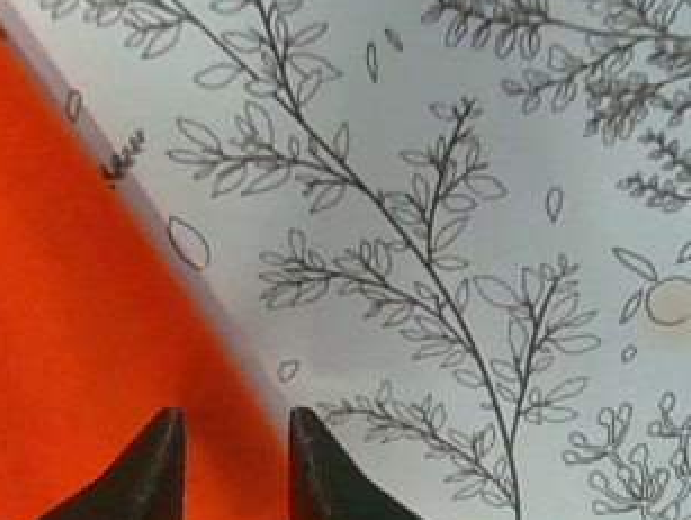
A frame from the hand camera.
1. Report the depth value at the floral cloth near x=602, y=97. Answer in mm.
Close to 140 mm.
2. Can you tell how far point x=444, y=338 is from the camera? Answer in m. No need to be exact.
Looks like 0.16 m.
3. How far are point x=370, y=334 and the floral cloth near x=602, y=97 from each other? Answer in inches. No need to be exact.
Around 2 in.
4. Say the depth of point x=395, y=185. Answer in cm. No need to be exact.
About 15 cm from the camera.
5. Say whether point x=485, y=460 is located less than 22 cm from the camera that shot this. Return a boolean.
True
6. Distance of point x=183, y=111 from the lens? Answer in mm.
Somewhere near 140 mm.
